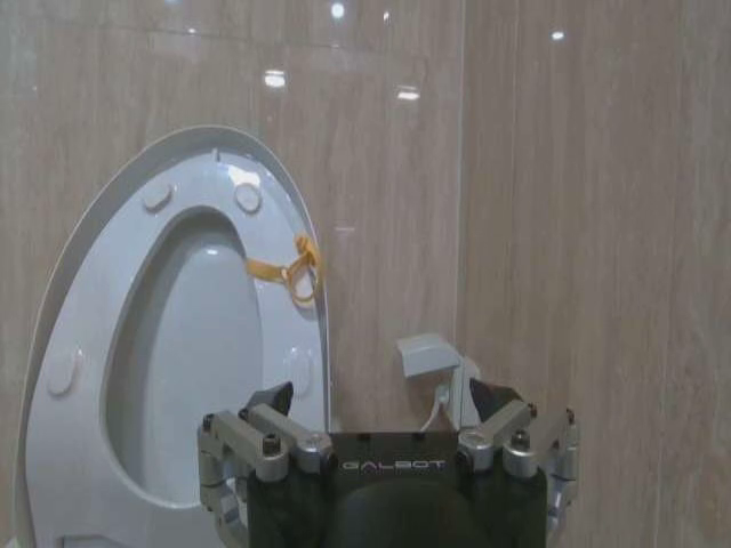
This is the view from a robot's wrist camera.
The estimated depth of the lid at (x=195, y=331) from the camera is 55 cm.
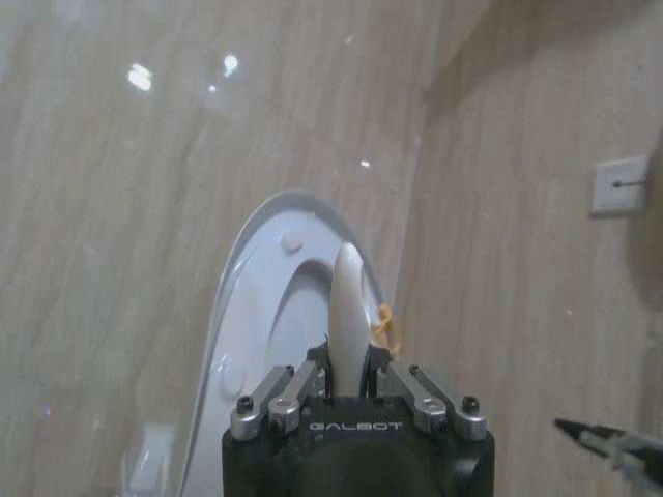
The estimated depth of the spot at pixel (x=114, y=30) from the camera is 69 cm.
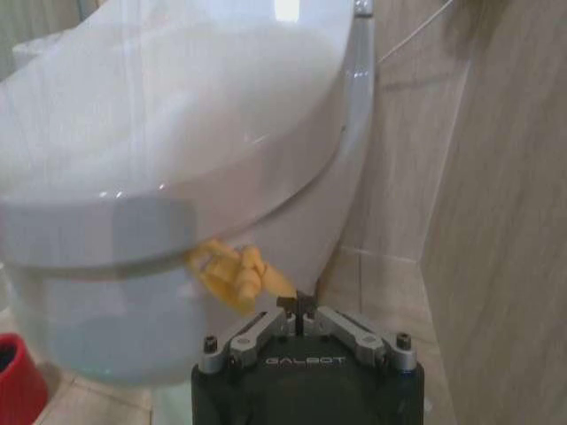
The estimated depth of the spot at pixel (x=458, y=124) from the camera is 65 cm.
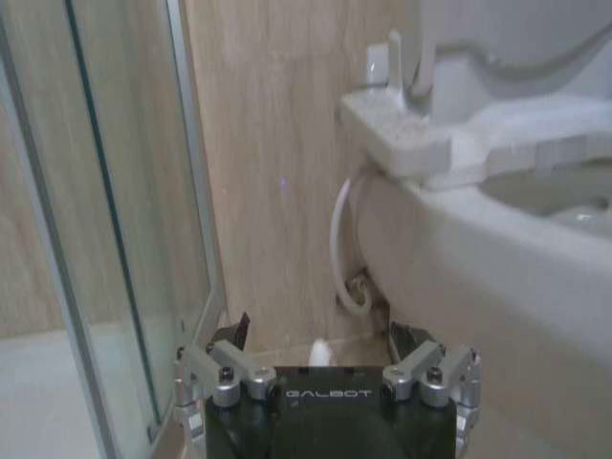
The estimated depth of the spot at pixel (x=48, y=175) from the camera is 28 cm.
